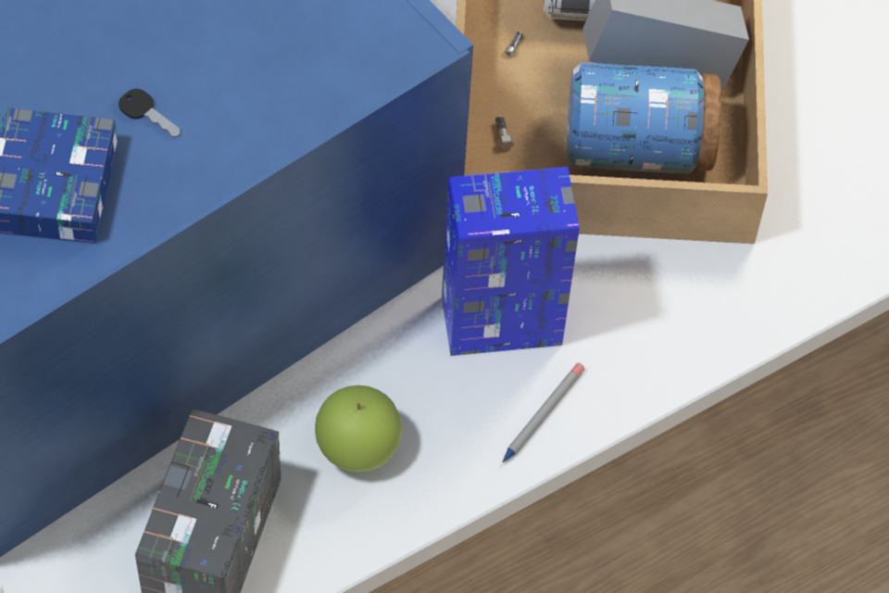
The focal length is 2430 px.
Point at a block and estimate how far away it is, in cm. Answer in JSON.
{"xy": [667, 34], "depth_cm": 204.5}
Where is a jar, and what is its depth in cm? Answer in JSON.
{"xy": [643, 119], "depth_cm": 199.8}
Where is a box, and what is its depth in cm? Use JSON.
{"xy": [508, 260], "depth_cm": 185.6}
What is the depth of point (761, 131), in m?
2.005
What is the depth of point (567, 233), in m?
1.833
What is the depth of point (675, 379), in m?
1.964
